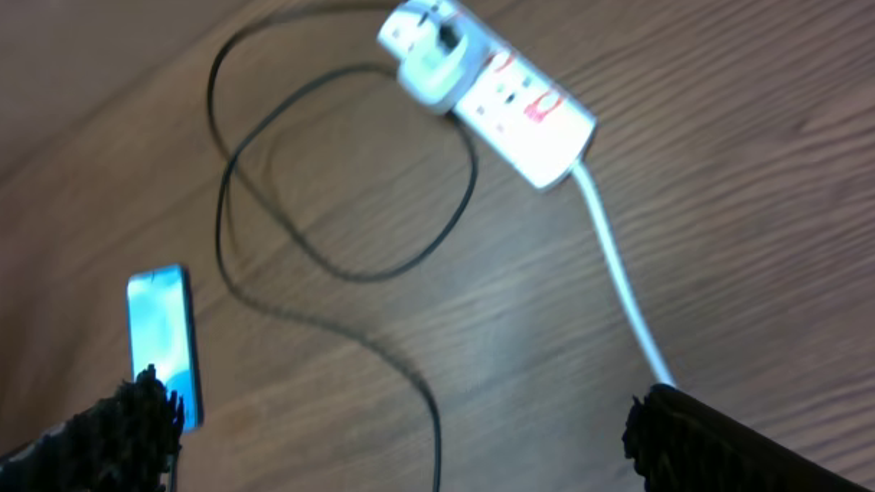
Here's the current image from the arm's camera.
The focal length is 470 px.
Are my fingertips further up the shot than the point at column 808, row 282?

No.

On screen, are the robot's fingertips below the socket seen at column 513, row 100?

Yes.

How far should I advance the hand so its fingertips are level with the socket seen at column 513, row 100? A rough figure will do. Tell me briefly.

0.31 m or so.

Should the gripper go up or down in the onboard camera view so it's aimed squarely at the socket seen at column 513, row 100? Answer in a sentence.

Camera frame says up.

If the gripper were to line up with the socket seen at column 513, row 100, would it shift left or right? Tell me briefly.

Right, judging by the image.

